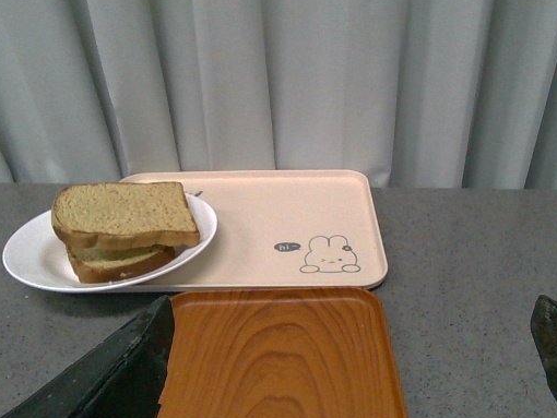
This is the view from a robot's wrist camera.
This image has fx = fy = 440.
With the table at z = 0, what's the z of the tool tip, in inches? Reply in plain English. I'd estimate 9.6 inches.
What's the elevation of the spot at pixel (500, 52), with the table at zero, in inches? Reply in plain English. Its height is 7.5 inches.
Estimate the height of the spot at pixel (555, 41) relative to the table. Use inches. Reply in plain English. Its height is 8.2 inches.
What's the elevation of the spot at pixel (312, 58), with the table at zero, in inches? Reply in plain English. Its height is 7.3 inches.
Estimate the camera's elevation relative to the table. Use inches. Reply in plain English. It's 12.4 inches up.
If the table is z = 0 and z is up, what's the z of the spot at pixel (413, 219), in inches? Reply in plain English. Its height is 0.0 inches.
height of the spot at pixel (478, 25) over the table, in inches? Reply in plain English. It's 9.0 inches up.
